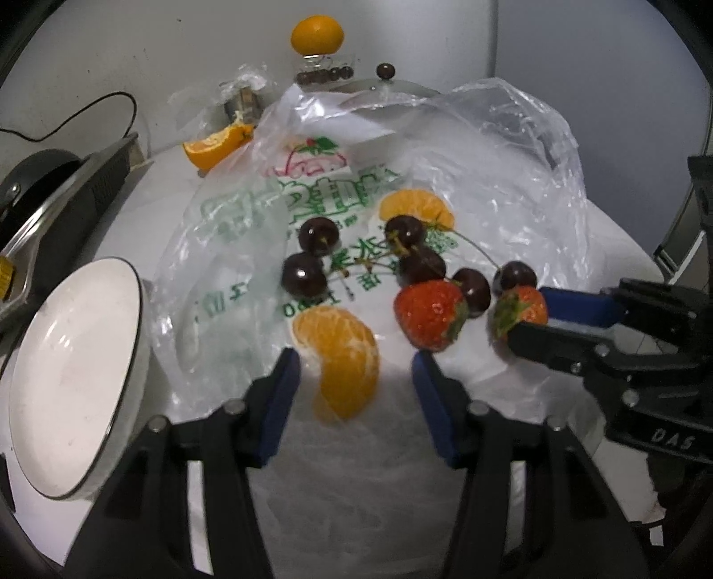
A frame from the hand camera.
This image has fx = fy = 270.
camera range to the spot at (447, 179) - 21.2 cm.
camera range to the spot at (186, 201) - 25.3 cm.
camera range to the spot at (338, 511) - 8.2 cm.
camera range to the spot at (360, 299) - 15.9 cm.
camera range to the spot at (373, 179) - 22.7 cm.
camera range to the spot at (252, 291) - 16.2 cm.
